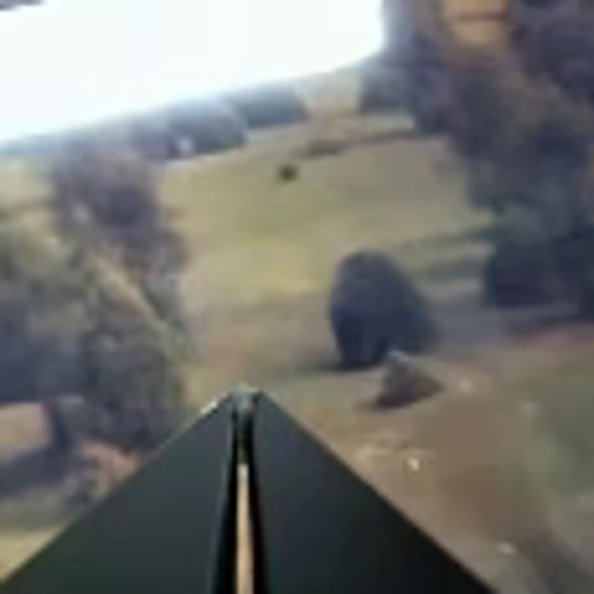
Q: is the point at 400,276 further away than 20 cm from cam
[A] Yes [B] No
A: A
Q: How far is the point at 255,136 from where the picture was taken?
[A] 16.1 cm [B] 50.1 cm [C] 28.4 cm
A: B
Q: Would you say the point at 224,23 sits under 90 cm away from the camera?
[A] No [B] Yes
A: B
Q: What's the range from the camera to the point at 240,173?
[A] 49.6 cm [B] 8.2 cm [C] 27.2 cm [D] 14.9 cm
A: A
